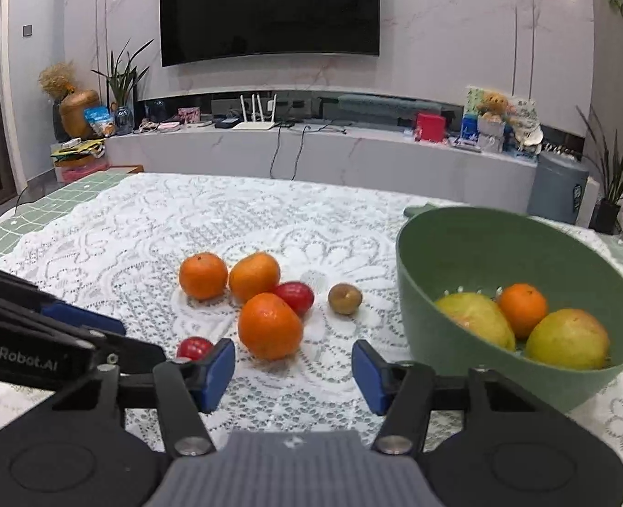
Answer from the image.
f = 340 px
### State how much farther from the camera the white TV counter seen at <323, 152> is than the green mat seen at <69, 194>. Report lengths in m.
0.996

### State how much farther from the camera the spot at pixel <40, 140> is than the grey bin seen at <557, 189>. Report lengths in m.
0.841

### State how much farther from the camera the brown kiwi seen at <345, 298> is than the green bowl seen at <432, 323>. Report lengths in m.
0.104

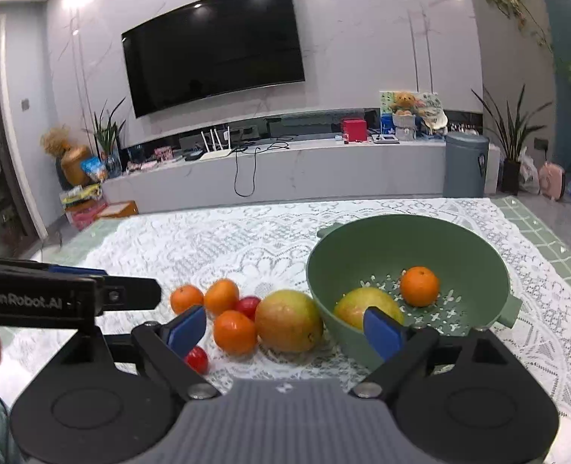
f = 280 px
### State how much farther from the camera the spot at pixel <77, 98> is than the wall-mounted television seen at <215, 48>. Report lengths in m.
0.316

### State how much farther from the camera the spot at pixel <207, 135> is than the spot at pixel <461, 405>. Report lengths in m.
1.747

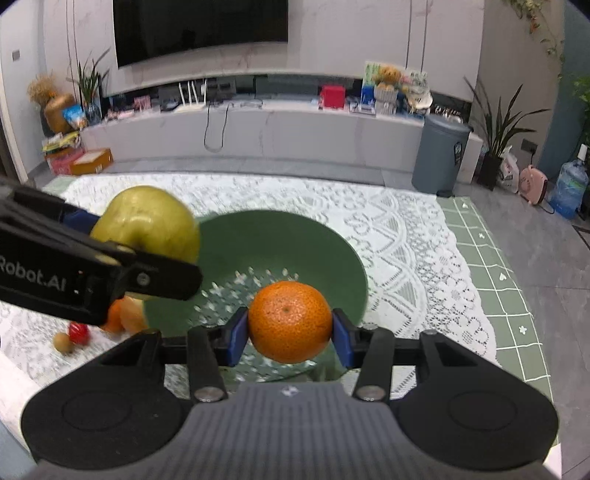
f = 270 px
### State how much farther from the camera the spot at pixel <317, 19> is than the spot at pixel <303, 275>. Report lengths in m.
0.871

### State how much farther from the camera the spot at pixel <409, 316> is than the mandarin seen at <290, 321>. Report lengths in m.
0.172

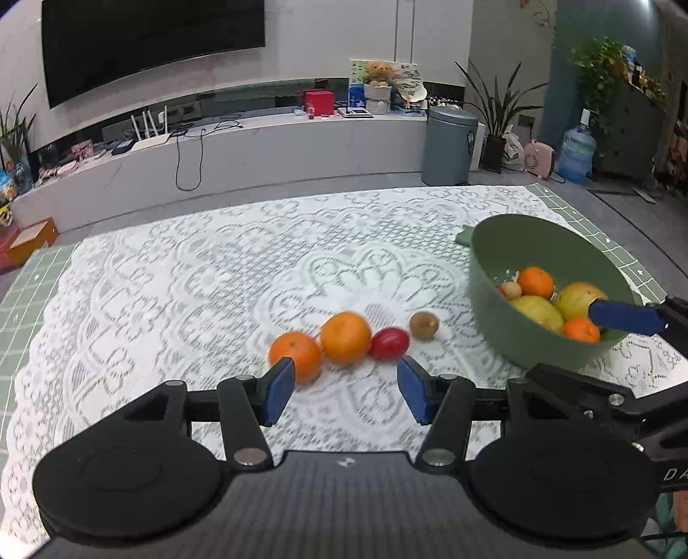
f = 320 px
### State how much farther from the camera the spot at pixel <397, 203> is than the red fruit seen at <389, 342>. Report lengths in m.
0.241

